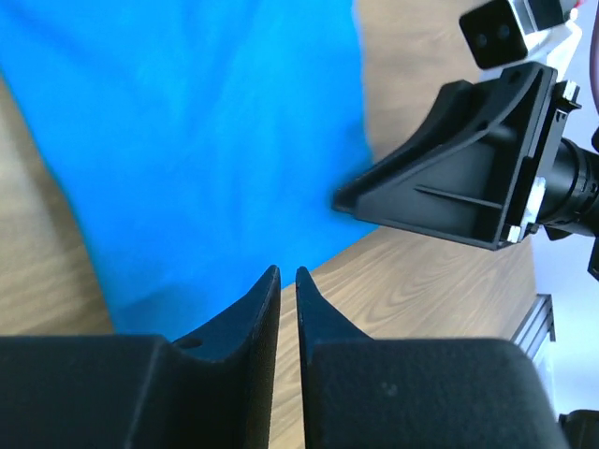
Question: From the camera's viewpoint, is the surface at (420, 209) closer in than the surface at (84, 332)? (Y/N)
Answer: N

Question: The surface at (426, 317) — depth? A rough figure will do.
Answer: 0.35 m

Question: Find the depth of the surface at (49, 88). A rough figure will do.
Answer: 0.14 m

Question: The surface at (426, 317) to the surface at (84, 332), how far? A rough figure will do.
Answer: 0.30 m

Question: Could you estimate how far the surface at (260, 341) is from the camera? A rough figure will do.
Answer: 0.09 m

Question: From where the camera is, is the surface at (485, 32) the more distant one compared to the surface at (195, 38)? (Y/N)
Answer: Y

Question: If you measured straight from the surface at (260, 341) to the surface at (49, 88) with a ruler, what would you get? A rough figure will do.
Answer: 0.13 m

